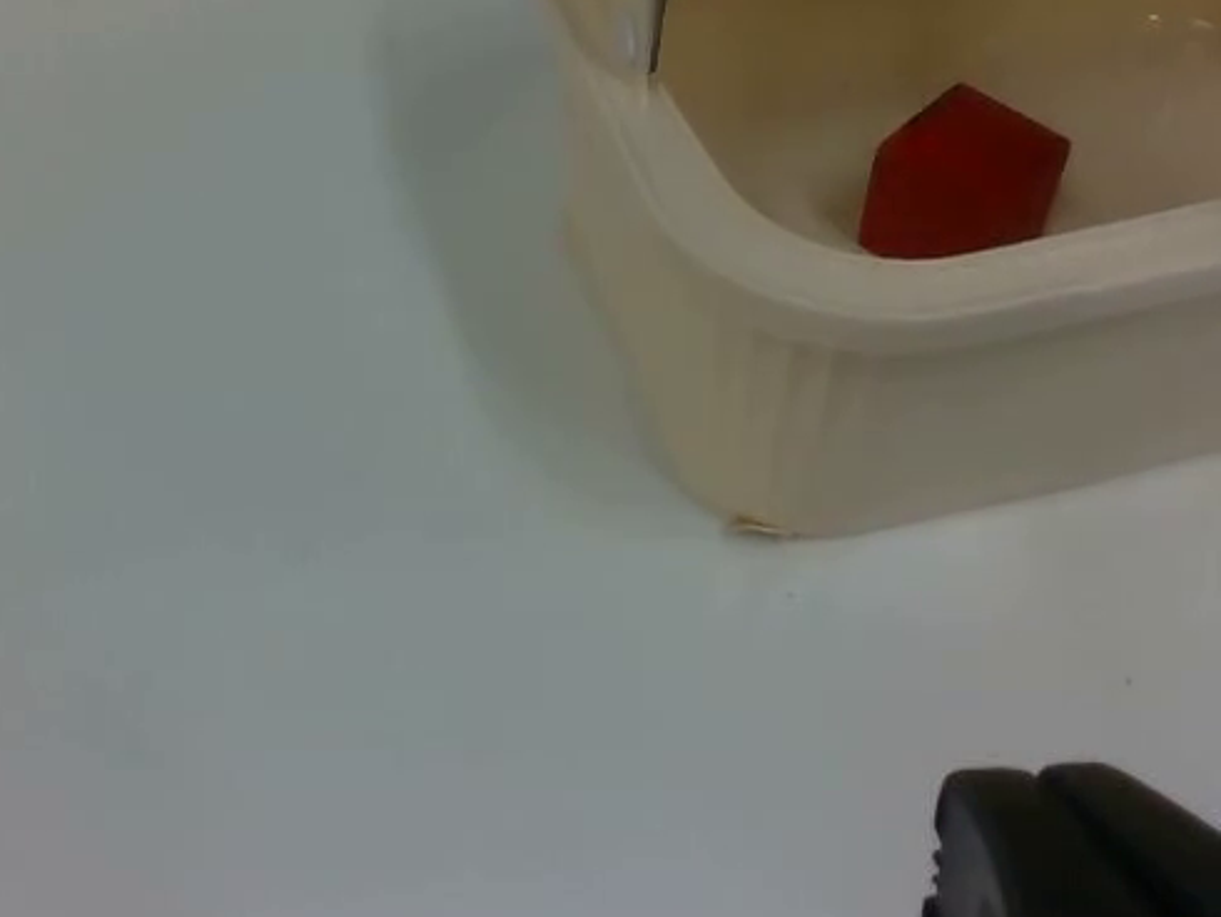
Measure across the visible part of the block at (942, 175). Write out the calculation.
Physical size: about 6.5 cm
Endpoints: (876, 157), (1051, 205)
Size in pixels = sqrt((1051 - 876)^2 + (205 - 157)^2) = 181 px
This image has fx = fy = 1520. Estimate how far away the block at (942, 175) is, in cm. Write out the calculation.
Depth = focal length * physical size / size in pixels = 1520 * 6.5 / 181 = 54.6 cm
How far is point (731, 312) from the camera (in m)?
0.428
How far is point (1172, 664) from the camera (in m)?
0.477
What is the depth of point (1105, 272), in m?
0.412
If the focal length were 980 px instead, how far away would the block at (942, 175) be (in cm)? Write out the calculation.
Depth = focal length * physical size / size in pixels = 980 * 6.5 / 181 = 35.2 cm
